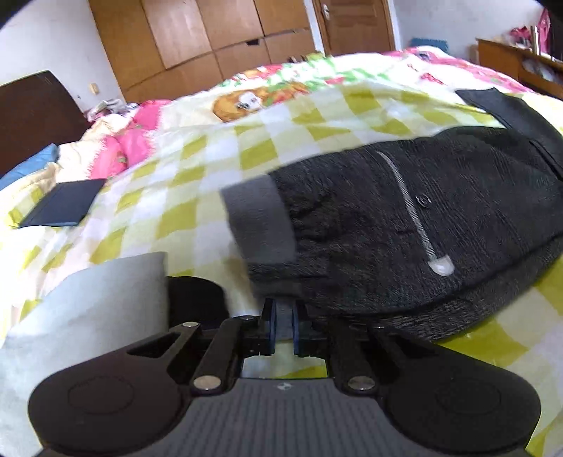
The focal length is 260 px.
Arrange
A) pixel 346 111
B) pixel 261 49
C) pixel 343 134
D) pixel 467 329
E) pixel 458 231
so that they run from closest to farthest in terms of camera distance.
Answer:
pixel 467 329 → pixel 458 231 → pixel 343 134 → pixel 346 111 → pixel 261 49

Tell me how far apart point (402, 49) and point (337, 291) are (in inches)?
129.67

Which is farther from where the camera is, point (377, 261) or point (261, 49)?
point (261, 49)

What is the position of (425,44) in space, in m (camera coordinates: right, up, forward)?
(1.436, 2.004, 1.778)

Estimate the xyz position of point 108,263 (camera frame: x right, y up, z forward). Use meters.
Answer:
(-0.120, -0.015, 0.150)

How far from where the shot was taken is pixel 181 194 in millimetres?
333

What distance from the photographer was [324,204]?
183 mm

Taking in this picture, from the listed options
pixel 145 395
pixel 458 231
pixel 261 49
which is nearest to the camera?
pixel 145 395

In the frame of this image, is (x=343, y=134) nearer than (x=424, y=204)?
No

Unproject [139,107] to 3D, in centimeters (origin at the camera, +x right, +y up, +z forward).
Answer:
(-67.2, 62.7, 96.4)

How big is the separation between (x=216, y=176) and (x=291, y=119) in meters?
0.206

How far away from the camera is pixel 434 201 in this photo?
0.656ft

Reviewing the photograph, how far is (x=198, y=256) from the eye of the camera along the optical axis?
23.7 centimetres

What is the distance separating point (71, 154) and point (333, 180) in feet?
2.621

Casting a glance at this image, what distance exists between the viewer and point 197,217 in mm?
281

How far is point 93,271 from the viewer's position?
146 mm

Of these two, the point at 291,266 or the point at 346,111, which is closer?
the point at 291,266

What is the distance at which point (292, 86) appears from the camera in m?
0.617

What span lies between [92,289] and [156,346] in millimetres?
104

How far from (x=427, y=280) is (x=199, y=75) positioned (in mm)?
2233

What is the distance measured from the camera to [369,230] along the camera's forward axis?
0.181 m

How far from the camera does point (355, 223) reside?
181mm

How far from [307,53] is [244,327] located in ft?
7.743
